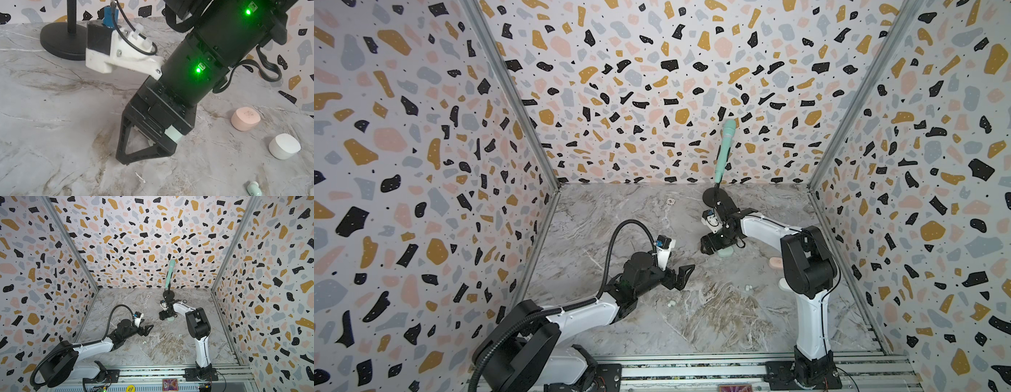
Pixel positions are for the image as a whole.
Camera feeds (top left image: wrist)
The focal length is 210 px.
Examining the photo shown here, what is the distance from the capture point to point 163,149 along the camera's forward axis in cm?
21.0

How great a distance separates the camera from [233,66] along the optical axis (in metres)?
0.211

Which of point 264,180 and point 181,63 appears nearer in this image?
point 181,63

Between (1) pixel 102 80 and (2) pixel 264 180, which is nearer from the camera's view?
(2) pixel 264 180

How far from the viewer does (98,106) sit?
0.335 metres

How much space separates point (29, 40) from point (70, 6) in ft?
0.333

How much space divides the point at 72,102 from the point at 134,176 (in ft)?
0.496

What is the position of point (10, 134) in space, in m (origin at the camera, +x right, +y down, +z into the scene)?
(-0.185, 0.044, 0.254)

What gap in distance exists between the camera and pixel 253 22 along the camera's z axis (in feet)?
0.606

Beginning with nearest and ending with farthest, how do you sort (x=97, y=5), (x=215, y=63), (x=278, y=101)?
(x=215, y=63) < (x=278, y=101) < (x=97, y=5)

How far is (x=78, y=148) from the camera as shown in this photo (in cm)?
26.8

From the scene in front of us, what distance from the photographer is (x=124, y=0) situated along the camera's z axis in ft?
2.056

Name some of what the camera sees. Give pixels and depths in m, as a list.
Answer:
- pink case (245, 118): 0.392 m

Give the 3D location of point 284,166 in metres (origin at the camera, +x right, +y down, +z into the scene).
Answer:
(0.232, 0.117, 0.363)

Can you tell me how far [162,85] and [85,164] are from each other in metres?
0.137

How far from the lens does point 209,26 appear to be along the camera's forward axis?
19.9 centimetres

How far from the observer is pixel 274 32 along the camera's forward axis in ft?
0.626

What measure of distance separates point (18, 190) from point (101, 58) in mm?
160
